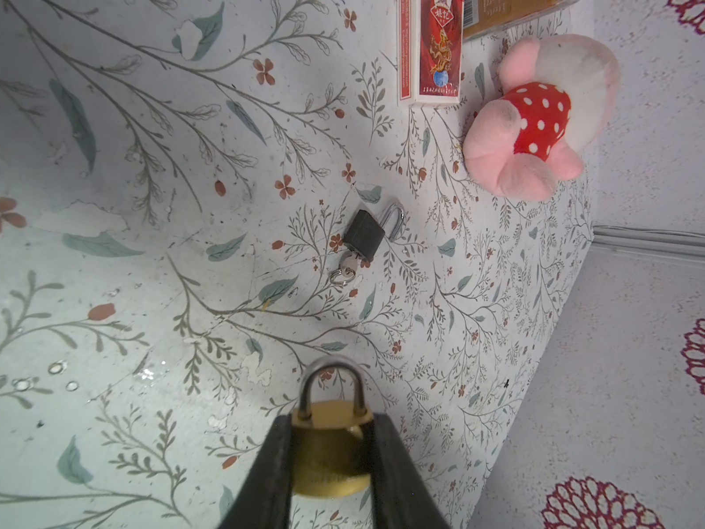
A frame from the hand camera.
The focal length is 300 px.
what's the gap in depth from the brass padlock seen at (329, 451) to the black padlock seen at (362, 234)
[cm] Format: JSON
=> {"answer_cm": 14.6}
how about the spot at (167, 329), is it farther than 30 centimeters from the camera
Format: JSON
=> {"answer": false}
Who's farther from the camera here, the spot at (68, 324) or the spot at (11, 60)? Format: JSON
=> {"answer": "spot at (68, 324)"}
